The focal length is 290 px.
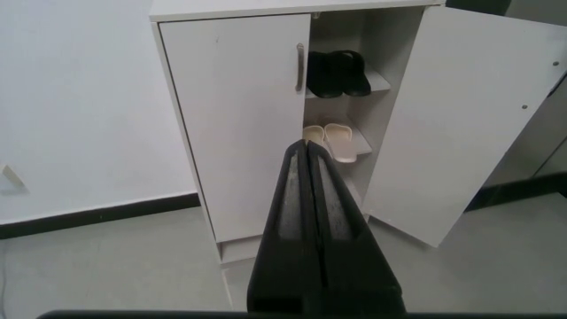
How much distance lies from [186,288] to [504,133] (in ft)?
3.07

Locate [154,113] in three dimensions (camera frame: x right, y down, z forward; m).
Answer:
(-0.368, -0.141, 0.832)

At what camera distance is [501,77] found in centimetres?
53.0

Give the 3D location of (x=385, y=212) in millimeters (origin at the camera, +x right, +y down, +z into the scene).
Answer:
(316, 151, 892)

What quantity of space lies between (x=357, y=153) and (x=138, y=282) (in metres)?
0.79

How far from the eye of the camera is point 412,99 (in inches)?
25.66

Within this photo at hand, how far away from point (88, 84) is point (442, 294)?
120.3 centimetres

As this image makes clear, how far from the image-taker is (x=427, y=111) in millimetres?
646

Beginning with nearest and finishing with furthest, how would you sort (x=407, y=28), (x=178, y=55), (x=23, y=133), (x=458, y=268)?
(x=178, y=55) < (x=407, y=28) < (x=23, y=133) < (x=458, y=268)

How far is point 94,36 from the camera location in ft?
2.20

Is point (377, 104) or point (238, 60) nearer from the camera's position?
point (238, 60)

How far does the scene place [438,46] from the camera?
562 mm

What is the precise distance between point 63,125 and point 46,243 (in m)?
0.48

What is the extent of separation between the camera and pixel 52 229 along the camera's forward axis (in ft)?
3.37

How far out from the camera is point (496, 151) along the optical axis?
0.61 metres

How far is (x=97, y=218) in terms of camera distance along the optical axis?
1.04 meters

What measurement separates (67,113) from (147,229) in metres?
0.47

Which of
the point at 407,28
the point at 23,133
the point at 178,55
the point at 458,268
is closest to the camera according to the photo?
the point at 178,55

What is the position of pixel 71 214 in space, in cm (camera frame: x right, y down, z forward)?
(-73.6, 18.1, 100.4)

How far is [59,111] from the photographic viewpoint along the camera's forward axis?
765mm

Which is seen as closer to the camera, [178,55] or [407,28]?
[178,55]

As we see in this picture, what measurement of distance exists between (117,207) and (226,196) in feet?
1.82

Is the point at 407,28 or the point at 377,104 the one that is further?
the point at 377,104
